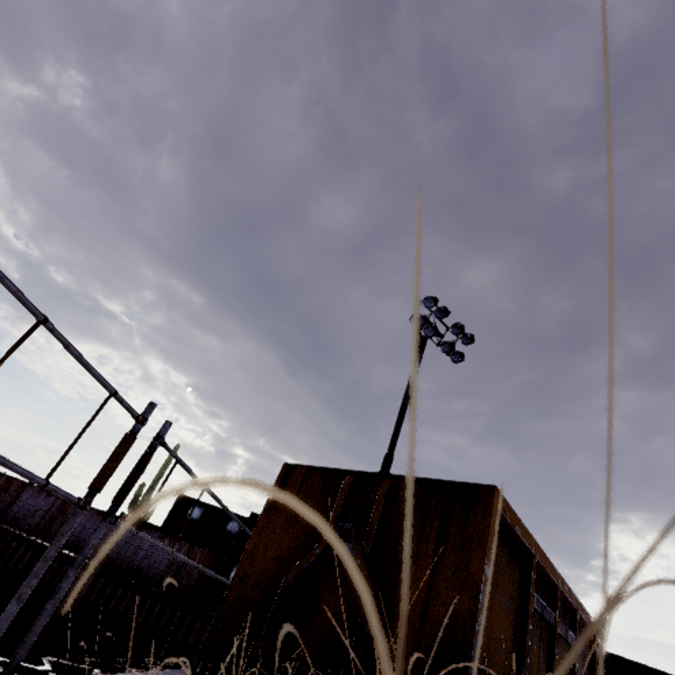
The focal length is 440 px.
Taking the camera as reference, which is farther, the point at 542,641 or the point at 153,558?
the point at 153,558

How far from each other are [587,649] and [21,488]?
30448 mm

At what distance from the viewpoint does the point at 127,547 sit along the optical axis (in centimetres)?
2403

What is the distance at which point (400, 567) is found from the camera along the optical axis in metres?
2.68

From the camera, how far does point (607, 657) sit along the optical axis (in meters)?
24.5

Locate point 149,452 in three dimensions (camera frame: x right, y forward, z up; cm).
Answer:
(-115, 284, -71)

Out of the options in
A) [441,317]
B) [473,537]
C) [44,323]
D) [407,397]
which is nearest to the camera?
[44,323]

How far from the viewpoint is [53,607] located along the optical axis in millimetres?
2396

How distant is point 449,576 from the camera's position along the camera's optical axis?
2484 mm

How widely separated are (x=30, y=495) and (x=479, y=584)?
1209 inches

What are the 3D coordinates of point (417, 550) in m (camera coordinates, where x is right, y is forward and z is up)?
(0.51, 2.68, -1.31)

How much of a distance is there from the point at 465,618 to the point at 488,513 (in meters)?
0.57

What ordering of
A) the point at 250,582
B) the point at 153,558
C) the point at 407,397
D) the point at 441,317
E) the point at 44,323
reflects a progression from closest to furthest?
the point at 44,323 < the point at 250,582 < the point at 407,397 < the point at 441,317 < the point at 153,558

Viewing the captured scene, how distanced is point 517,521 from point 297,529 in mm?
1570

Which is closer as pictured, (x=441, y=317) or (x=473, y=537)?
(x=473, y=537)

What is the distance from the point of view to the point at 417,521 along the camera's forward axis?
2800 mm

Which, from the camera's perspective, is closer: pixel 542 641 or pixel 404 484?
pixel 404 484

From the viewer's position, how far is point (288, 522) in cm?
338

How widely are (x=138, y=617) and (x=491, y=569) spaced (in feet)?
80.9

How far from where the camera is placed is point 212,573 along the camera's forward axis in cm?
424

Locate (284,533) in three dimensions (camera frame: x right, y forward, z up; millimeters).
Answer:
(-374, 3338, -1468)

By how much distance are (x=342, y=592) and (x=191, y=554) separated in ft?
79.0

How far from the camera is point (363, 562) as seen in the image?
274 centimetres
